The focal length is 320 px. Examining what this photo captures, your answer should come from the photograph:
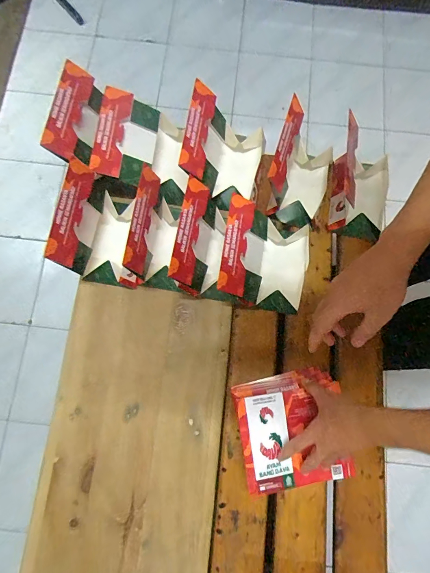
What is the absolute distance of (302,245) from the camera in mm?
662

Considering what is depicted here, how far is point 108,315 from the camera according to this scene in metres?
0.617

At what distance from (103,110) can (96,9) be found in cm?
119.9

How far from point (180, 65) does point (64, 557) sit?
158.1 cm

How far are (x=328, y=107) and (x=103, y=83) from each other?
3.251ft

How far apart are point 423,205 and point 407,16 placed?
67.28 inches

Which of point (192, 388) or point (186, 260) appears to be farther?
point (192, 388)

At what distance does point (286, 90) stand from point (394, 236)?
1302mm

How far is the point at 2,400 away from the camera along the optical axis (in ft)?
3.341

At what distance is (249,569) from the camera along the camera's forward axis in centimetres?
54.7

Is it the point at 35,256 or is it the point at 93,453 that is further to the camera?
the point at 35,256

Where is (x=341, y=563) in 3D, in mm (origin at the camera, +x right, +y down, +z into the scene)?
(218, 478, 550)

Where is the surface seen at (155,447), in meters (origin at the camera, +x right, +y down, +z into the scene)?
(-0.106, 0.289, 0.572)

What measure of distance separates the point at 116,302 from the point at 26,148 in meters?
0.944

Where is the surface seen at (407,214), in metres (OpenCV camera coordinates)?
(0.207, -0.077, 0.342)

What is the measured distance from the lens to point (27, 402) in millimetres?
1044

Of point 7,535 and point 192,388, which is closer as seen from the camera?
point 192,388

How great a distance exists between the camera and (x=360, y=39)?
1.425 metres

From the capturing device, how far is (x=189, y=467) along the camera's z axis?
22.36 inches

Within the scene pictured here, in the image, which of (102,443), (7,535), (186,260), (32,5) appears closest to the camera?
(186,260)

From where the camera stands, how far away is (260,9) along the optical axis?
1515mm

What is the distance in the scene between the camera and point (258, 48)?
1.437 metres

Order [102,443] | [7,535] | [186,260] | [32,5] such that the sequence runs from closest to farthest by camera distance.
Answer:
[186,260] → [102,443] → [7,535] → [32,5]
